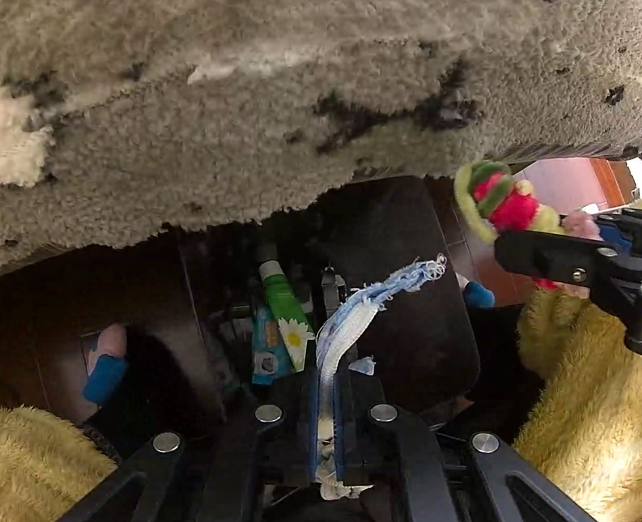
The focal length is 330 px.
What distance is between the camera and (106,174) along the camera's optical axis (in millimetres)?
103

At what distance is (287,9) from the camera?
7.1cm

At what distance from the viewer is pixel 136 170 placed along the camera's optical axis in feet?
0.355

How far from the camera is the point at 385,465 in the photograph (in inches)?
2.55

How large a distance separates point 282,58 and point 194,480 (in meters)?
0.120

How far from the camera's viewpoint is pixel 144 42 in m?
0.064

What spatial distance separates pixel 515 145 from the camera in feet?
0.643

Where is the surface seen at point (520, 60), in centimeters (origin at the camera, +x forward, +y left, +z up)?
(11.1, -9.3, 9.5)

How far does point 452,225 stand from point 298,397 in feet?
1.738

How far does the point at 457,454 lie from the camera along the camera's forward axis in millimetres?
65

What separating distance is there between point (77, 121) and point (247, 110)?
59 millimetres

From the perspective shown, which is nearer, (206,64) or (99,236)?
(206,64)

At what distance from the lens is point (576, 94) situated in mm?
146

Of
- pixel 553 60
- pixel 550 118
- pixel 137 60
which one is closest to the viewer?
pixel 137 60

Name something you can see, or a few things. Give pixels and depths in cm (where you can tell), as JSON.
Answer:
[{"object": "rug", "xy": [272, 83], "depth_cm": 9.6}, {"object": "black bin", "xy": [421, 336]}]

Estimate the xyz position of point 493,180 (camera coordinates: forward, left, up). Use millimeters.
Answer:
(117, -70, 33)

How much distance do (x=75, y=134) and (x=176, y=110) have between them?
0.120 ft

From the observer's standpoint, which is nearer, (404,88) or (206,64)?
(206,64)
